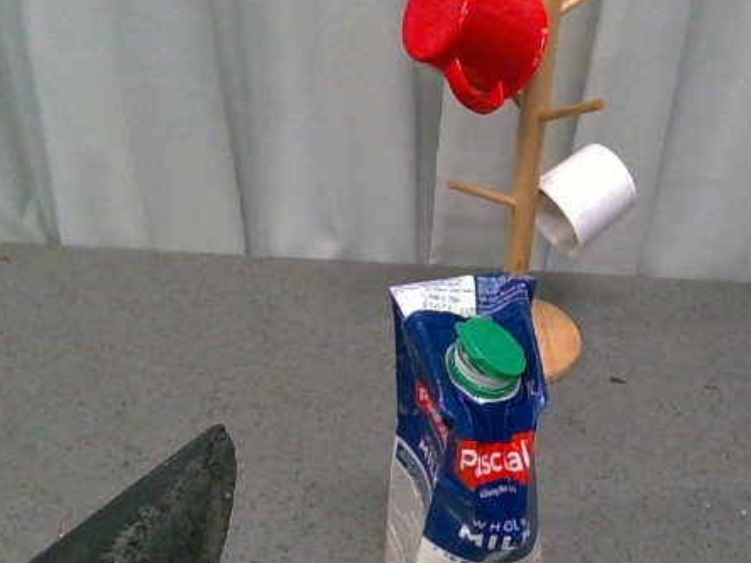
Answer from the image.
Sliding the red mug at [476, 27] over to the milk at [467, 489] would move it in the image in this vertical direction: down.
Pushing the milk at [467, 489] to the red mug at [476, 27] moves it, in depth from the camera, farther
